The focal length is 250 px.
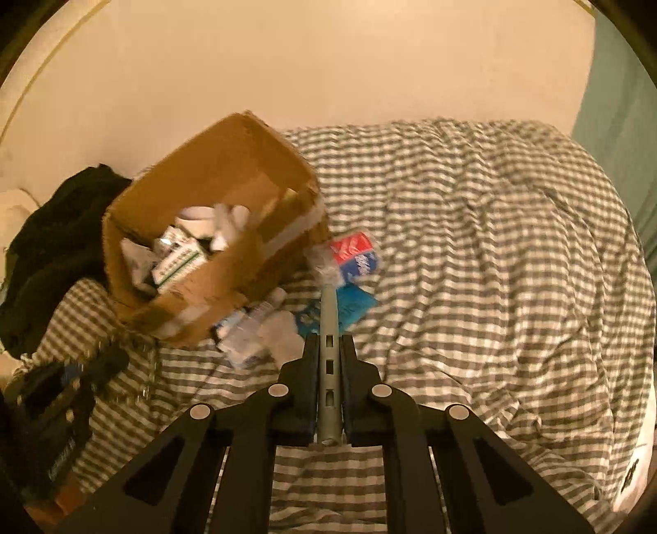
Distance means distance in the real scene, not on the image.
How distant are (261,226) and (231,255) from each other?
42 mm

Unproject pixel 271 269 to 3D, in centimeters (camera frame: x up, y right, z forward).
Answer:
(0.9, -6.3, 29.9)

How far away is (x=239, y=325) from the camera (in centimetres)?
29.5

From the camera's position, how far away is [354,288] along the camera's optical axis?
0.313m

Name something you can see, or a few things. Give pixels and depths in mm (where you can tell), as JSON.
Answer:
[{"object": "red-and-blue packet", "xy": [355, 255], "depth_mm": 309}, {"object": "box", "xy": [214, 247]}, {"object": "grey strap", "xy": [331, 370]}, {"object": "blue packet", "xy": [351, 308], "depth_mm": 301}, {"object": "black garment", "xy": [53, 247]}, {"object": "white tube", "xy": [255, 325], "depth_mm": 297}]

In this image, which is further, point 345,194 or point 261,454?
point 345,194

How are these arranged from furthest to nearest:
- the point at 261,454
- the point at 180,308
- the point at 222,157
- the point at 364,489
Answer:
the point at 222,157 → the point at 180,308 → the point at 364,489 → the point at 261,454

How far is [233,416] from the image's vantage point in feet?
0.212

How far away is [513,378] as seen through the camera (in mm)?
225

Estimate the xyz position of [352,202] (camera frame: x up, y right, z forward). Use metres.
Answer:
(0.117, 0.046, 0.382)

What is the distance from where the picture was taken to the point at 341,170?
0.404m

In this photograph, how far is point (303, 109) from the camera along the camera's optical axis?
418 mm

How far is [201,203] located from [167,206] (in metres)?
0.060

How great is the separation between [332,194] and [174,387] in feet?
1.255

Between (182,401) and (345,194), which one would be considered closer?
(182,401)

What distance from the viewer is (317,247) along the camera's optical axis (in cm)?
31.1

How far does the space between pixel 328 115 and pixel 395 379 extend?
0.476 meters

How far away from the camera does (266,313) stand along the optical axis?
12.10 inches
